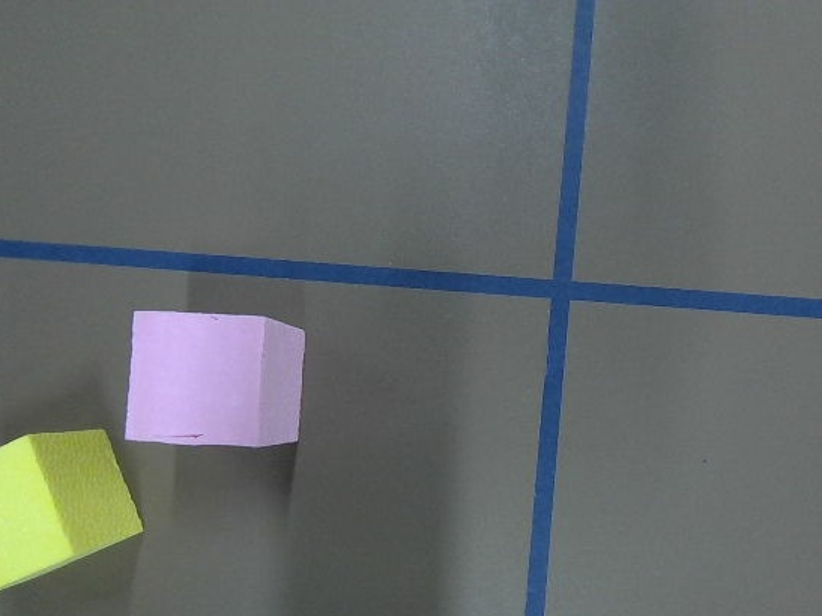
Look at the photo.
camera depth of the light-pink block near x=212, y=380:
31.6 cm
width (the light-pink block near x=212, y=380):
8.2 cm
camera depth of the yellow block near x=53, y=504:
32.0 cm
